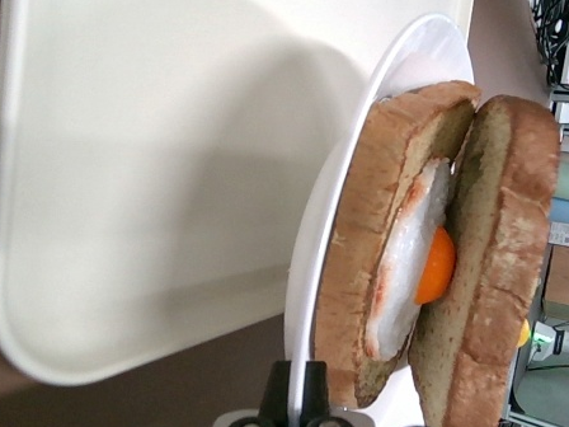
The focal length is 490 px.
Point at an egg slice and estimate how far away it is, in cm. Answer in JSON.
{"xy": [395, 311], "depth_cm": 18.1}
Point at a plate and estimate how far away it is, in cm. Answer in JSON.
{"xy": [426, 55], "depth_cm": 19.8}
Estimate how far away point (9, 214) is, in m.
0.12
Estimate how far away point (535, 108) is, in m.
0.18
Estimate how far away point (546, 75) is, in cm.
113.6
